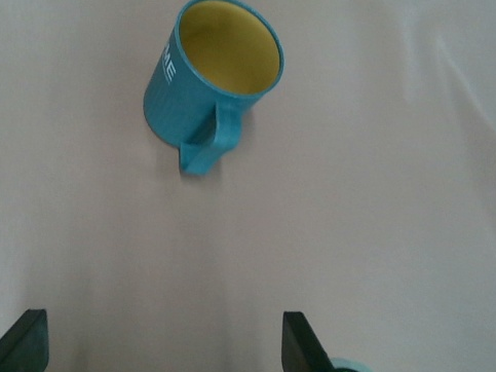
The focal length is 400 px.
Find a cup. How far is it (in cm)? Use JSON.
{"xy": [222, 61], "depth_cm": 31.5}
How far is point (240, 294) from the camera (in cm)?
30.0
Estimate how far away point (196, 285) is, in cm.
29.0
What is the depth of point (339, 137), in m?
0.401
